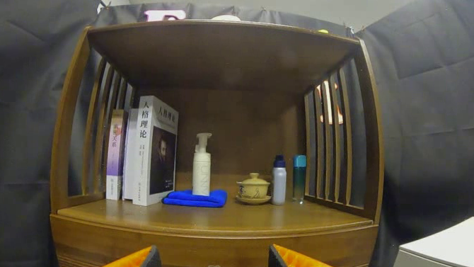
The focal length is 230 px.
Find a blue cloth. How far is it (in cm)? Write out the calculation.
Location: (181, 197)
Edges: (163, 198), (226, 198)
Span in the image = 226 - 163 = 63 px
True span ≈ 13.9 cm
Distance = focal length * true span / span in the image = 230 * 13.9 / 63 = 50.7 cm
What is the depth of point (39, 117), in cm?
76.2
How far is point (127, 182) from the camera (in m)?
0.489
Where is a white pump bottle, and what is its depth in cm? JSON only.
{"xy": [203, 158], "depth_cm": 56.2}
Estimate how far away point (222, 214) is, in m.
0.415
